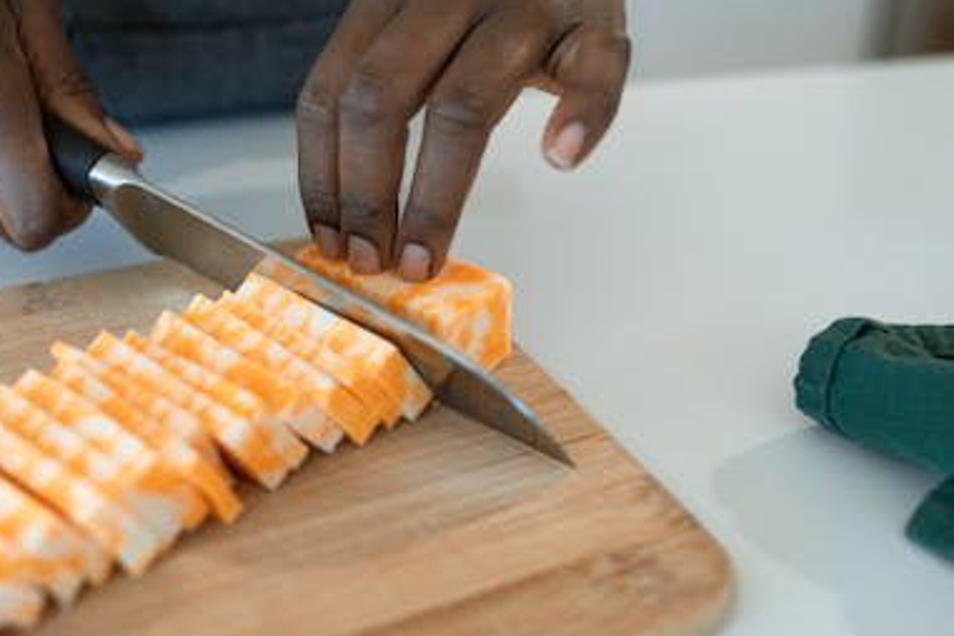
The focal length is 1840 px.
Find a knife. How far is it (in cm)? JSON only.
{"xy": [249, 254], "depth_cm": 60.2}
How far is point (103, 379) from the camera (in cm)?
55.3
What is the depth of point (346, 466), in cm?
54.4
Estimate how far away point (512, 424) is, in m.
0.548
